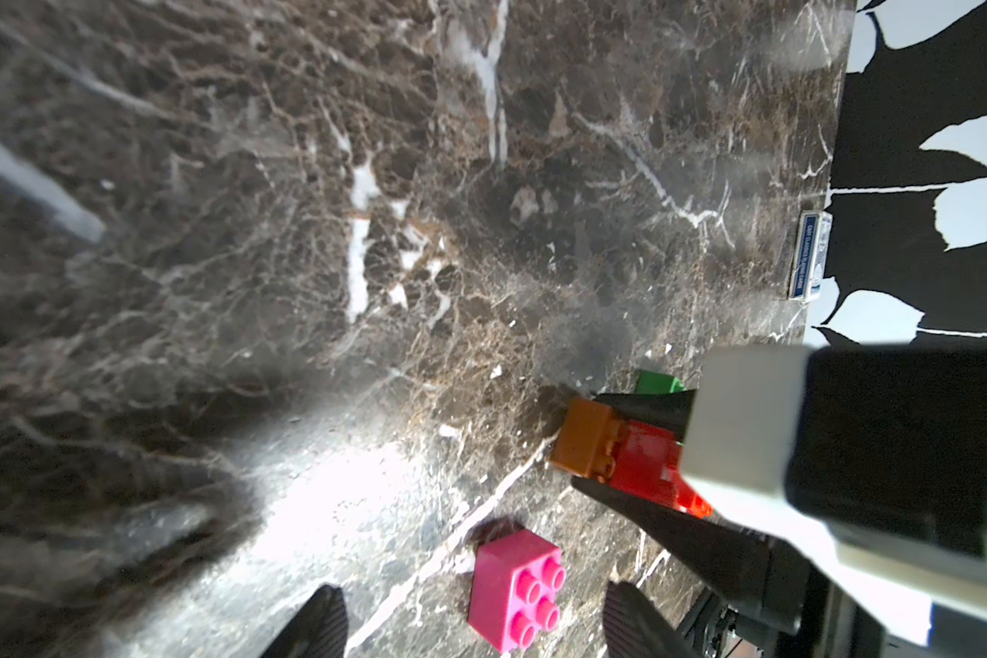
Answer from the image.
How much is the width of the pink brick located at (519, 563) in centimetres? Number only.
3.4
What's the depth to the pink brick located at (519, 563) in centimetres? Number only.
16.1
